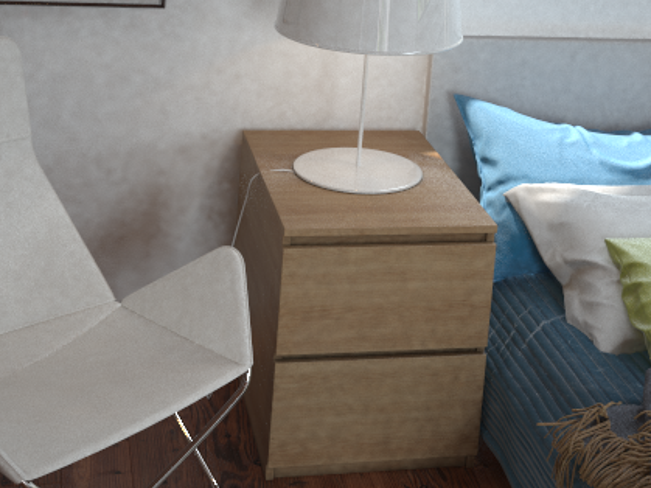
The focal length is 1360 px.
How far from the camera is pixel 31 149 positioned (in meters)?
2.83

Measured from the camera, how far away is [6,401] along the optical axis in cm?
251

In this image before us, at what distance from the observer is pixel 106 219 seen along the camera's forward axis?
326cm

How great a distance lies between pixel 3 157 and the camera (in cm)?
278

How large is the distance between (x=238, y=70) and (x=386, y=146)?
1.27ft

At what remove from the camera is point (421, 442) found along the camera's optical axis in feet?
9.50

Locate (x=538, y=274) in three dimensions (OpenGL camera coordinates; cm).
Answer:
(47, -6, -310)

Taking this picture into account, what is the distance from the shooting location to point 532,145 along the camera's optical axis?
3101 millimetres

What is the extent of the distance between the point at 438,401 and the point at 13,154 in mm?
980

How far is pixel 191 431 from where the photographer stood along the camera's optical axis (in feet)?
9.92

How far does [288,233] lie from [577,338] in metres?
0.63

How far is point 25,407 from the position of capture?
2.47 m

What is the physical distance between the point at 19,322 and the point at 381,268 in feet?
2.29

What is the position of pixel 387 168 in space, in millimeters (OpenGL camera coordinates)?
(133, 160, -2987)

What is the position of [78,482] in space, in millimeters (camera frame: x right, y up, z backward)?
(-467, -432, -2829)

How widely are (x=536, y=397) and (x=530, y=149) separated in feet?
1.98

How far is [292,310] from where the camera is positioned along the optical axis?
273 cm

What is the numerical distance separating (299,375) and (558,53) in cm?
105
